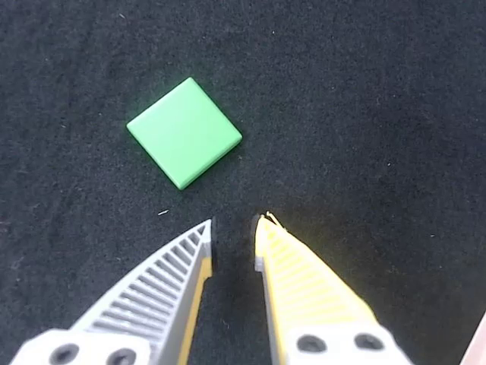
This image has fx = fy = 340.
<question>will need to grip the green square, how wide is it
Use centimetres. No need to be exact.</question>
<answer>The width of the green square is 3 centimetres.</answer>
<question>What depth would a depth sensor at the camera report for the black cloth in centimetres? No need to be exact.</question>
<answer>Along the camera's viewing axis, the black cloth is 16 centimetres out.</answer>
